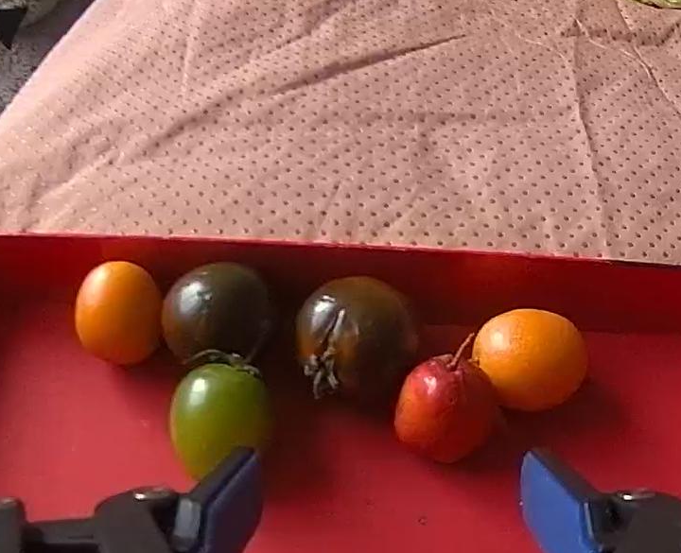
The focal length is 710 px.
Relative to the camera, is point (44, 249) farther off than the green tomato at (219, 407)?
Yes.
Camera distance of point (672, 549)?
Approximately 79 millimeters.
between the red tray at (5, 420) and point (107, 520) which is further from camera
The red tray at (5, 420).
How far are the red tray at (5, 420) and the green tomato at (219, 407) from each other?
Approximately 84 millimeters.
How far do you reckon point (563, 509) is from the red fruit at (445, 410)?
Approximately 81 millimeters.
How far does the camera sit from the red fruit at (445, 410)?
Approximately 191 millimeters.
